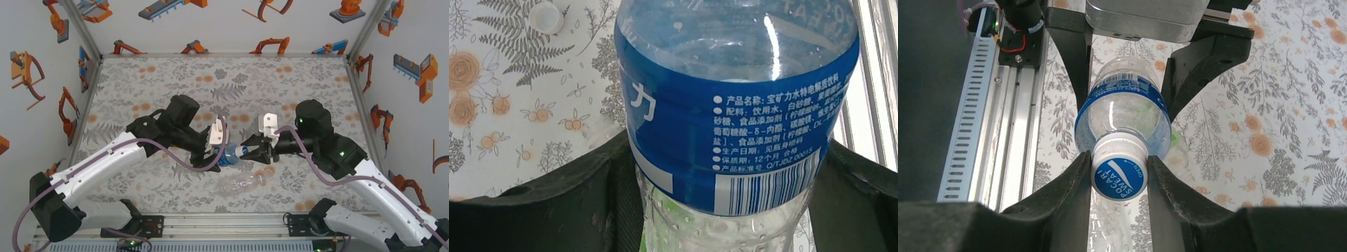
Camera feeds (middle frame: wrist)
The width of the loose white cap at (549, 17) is 3.2 centimeters.
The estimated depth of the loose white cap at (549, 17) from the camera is 33.8 centimeters.
